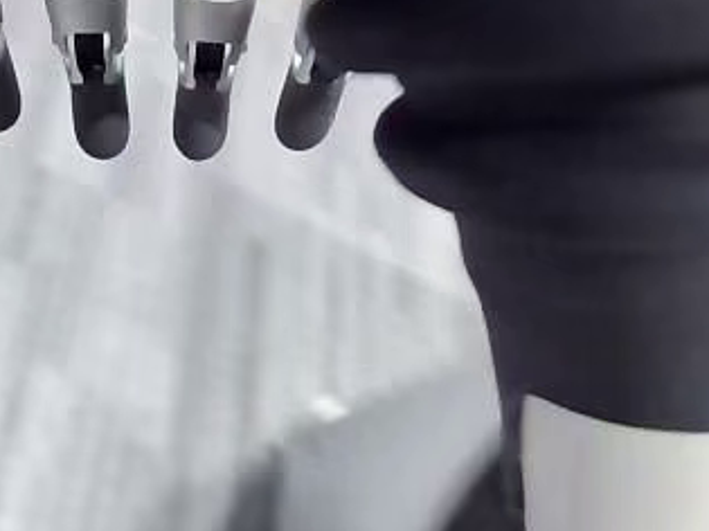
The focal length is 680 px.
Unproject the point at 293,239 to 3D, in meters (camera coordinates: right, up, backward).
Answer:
(-0.086, 0.035, -0.919)

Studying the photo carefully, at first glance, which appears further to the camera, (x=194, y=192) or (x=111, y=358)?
(x=194, y=192)

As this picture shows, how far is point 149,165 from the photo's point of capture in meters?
0.809

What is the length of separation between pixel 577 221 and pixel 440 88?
0.053 feet

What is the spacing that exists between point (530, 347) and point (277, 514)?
687mm

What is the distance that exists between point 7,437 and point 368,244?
1.909 ft

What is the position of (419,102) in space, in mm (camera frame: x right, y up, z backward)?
(6, 15, -66)

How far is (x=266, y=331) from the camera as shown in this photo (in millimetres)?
824

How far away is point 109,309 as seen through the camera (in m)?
0.692

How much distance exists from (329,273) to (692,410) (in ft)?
2.863

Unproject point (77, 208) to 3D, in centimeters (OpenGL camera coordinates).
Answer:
(-31.1, 6.4, -71.4)

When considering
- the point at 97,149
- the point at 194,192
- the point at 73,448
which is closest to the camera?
the point at 97,149

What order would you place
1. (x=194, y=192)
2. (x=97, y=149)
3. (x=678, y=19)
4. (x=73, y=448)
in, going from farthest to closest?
1. (x=194, y=192)
2. (x=73, y=448)
3. (x=97, y=149)
4. (x=678, y=19)

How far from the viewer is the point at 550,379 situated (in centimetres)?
7.7

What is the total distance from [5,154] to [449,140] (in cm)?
73.8

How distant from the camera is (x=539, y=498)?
0.087 meters

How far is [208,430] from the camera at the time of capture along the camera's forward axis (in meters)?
0.717

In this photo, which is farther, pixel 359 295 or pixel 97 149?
pixel 359 295

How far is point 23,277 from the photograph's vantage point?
2.101ft

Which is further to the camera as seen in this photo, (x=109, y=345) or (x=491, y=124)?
(x=109, y=345)

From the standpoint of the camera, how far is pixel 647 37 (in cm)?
4.9

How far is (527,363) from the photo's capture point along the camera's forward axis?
0.078m

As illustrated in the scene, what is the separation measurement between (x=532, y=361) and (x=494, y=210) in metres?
0.021
